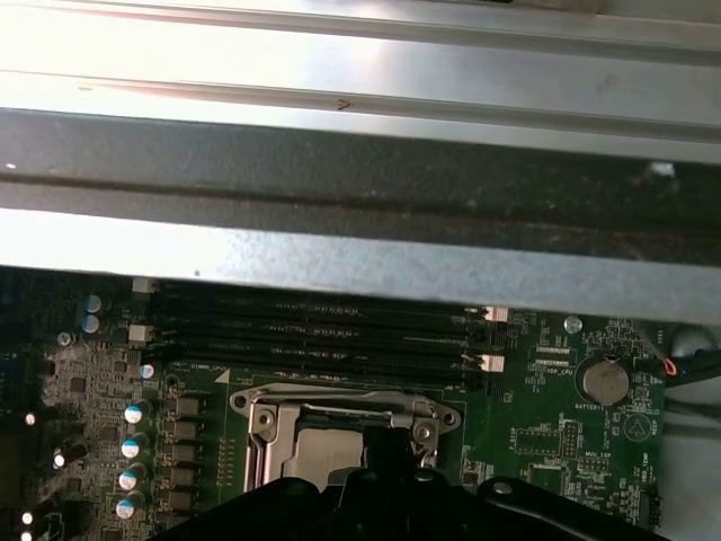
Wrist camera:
Which has the lower depth value, point 517,106 or point 586,379?
Answer: point 586,379
Range to point 601,399, in m? Just the number.
Answer: 0.193
Camera distance of point 666,397, in m? Just the number.
Answer: 0.214
Need depth of point 526,464 from the camera. Report lengths in m. Just the number.
Answer: 0.199
Report the depth value at point 588,481. Report lengths in m. Just the number.
Answer: 0.199
